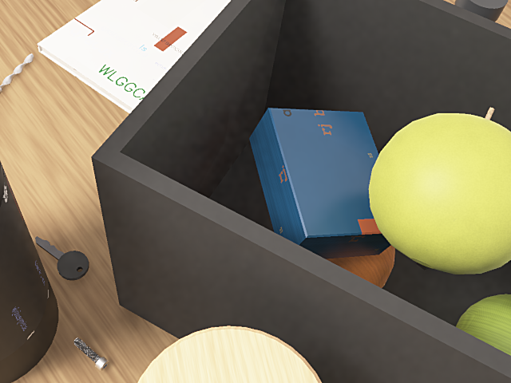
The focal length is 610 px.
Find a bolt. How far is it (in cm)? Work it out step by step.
Position in the image: (92, 354)
Edges: (76, 338), (105, 367)
Size in pixels = sqrt((105 - 76)**2 + (367 - 338)**2) = 41 px
Real size ~ 2.7 cm
Distance = focal length * real size / size in pixels = 610 * 2.7 / 41 = 40.2 cm
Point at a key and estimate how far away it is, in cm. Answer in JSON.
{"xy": [66, 261], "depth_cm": 41.9}
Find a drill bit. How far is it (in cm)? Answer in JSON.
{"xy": [16, 72], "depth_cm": 50.5}
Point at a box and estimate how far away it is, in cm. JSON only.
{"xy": [318, 179], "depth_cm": 33.1}
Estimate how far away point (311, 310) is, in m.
0.275
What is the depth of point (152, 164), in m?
0.316
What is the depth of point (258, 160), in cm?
35.8
